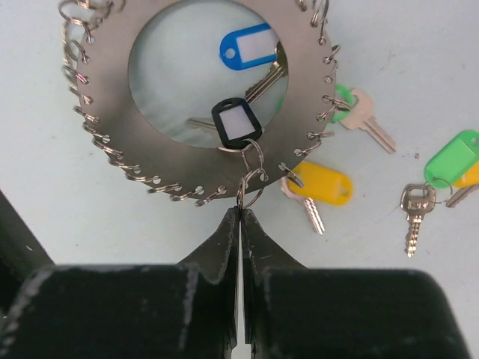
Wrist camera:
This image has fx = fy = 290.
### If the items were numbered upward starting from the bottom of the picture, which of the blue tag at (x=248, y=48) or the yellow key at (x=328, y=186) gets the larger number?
the blue tag

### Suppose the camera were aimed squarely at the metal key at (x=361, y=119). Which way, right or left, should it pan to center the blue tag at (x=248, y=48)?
left

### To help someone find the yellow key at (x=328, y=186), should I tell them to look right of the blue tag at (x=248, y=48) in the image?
yes

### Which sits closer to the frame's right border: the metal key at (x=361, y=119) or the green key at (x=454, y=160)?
the green key

